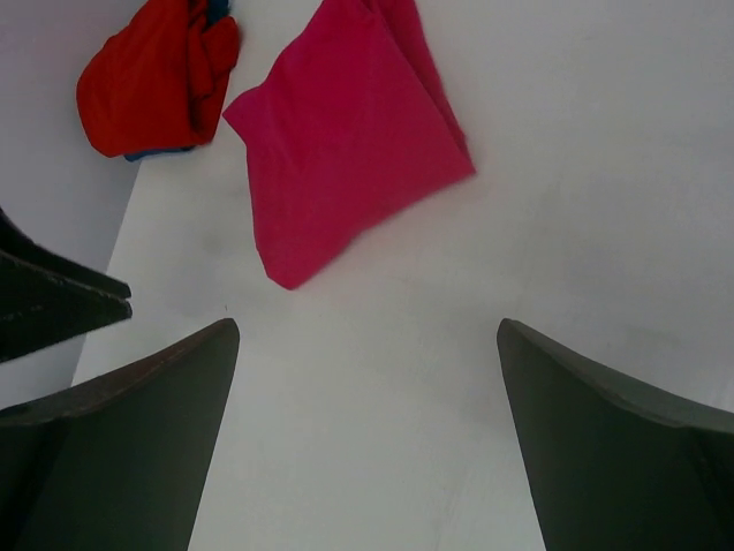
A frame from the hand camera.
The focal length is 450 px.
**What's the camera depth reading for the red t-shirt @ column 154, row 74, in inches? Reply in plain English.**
It's about 21.1 inches away.

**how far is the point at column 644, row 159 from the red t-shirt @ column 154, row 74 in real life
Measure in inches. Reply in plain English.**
Roughly 20.7 inches in a straight line.

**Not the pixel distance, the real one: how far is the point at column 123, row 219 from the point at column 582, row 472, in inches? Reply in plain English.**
Around 27.8 inches, point to point.

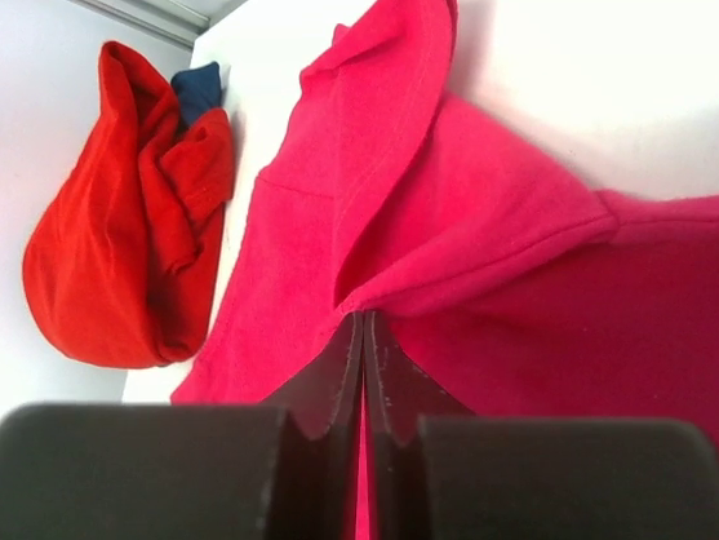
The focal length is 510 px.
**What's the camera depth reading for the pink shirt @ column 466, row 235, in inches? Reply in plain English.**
It's about 5.6 inches away.

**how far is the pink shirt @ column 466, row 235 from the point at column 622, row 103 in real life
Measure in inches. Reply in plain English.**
Roughly 2.2 inches in a straight line.

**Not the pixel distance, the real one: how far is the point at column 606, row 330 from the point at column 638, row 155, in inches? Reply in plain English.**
Around 1.9 inches, point to point.

